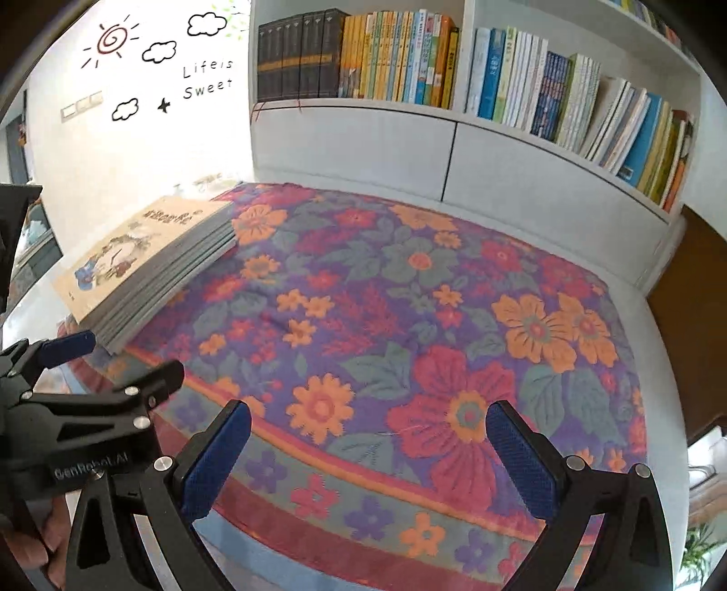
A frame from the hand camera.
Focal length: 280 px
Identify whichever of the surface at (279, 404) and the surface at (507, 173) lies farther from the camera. the surface at (507, 173)
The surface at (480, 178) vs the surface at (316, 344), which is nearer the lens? the surface at (316, 344)
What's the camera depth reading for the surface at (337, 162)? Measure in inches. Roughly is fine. about 21 in
